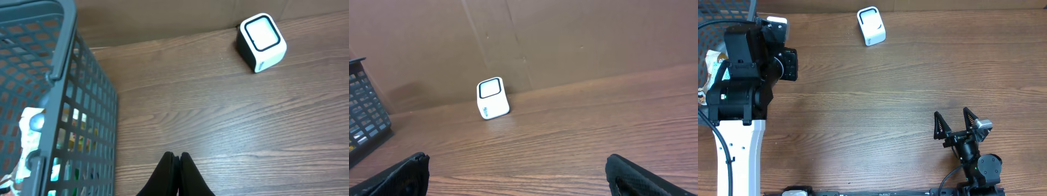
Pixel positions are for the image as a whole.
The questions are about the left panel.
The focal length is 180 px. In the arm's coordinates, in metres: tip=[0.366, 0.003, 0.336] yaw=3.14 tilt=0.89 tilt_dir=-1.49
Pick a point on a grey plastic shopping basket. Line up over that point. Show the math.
Grey plastic shopping basket: at (66, 32)
Going straight down, the gripper lands at: (190, 174)
Offset right in the image ≈ -0.153 m
Offset up in the image ≈ 0.169 m
Image right, in the arm's axes = (cos(yaw), sin(yaw)) = (cos(3.14), sin(3.14)) = (-1.000, 0.002)
Image up, in the arm's axes = (-sin(yaw), cos(yaw)) = (-0.002, -1.000)
Move = offset right × image right + offset up × image up = -0.153 × (-1.000, 0.002) + 0.169 × (-0.002, -1.000) = (0.153, -0.169) m
New position = tip + move = (0.366, 0.003) + (0.153, -0.169) = (0.519, -0.166) m
Distance to move = √(0.153² + (-0.169)²) = 0.228 m
Lined up before the move (within 0.02 m)? 0.228 ≥ 0.02, so no
